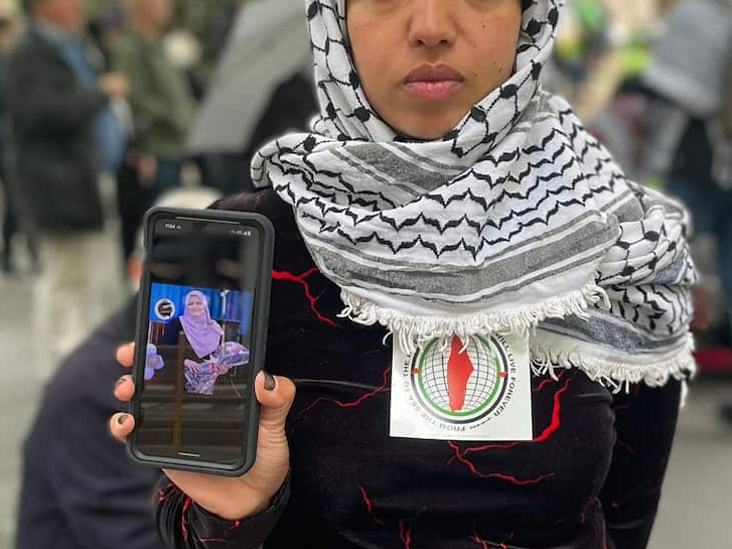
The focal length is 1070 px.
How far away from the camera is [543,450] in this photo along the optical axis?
1.29 meters

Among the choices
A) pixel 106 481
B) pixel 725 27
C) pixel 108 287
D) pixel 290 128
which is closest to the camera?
pixel 106 481

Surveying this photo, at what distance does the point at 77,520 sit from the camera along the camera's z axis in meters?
2.56

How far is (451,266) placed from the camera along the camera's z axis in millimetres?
1221

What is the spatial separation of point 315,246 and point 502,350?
26cm

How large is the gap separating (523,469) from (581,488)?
10cm

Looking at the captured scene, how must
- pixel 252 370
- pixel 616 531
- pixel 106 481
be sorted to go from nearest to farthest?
1. pixel 252 370
2. pixel 616 531
3. pixel 106 481

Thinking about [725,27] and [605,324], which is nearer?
[605,324]

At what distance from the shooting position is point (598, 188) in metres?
1.32

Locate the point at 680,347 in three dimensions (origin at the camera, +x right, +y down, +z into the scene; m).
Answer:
(0.42, 0.10, 1.42)

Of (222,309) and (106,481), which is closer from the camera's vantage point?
(222,309)

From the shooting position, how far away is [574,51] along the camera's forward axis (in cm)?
1955

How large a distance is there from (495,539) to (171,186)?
5.76 meters

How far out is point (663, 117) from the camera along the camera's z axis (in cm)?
496

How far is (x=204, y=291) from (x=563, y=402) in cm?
45

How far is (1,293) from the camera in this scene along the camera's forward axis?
8.01 metres

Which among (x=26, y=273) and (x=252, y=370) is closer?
(x=252, y=370)

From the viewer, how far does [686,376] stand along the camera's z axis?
1.48m

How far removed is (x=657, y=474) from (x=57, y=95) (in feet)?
14.4

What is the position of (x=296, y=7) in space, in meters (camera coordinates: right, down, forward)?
(-0.23, -0.89, 3.53)

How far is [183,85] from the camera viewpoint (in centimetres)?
689

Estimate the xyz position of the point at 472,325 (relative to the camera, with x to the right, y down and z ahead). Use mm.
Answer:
(124, 59, 1232)

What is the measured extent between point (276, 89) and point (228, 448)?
227 centimetres
